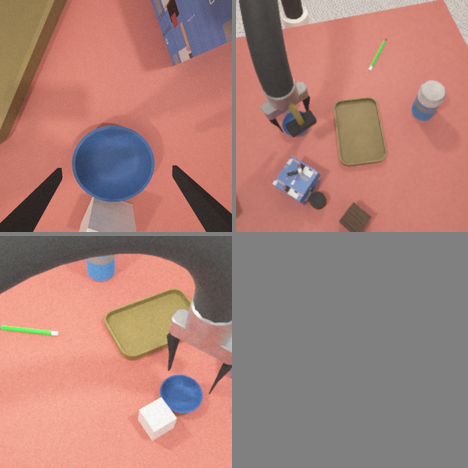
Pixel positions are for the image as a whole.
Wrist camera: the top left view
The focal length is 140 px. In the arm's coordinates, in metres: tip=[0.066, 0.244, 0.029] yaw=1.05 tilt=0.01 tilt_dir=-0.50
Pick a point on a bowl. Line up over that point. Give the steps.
Bowl: at (113, 163)
Going straight down, the gripper lands at: (116, 146)
Offset right in the picture ≈ -0.004 m
Offset up in the picture ≈ -0.019 m
Picture right, in the arm's axes = (cos(yaw), sin(yaw)) = (cos(1.05), sin(1.05)) = (0.498, 0.867)
Picture up, in the arm's axes = (-sin(yaw), cos(yaw)) = (-0.867, 0.498)
Move = offset right × picture right + offset up × picture up = -0.004 × (0.498, 0.867) + (-0.019) × (-0.867, 0.498) = (0.014, -0.013) m
Target = tip + move = (0.066, 0.244) + (0.014, -0.013) = (0.080, 0.231) m
Distance to move = √(0.014² + (-0.013)²) = 0.019 m
Lined up before moving (within 0.02 m)? 0.019 < 0.02, so yes
